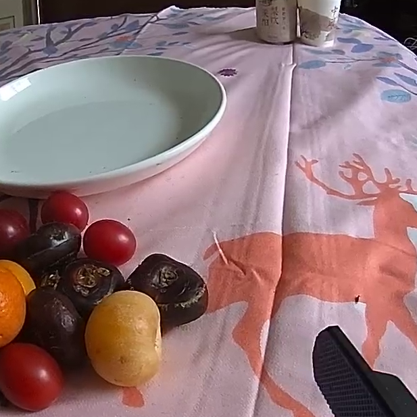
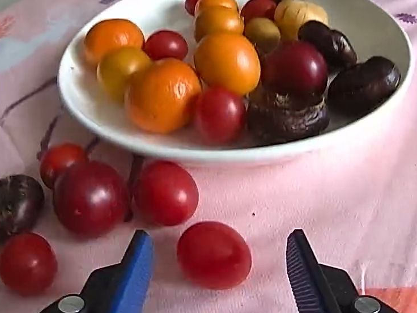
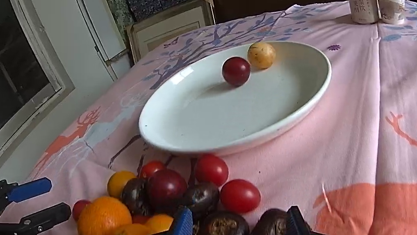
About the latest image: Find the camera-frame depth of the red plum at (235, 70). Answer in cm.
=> Maybe 34.3 cm.
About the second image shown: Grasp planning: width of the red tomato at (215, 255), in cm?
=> roughly 3.0 cm
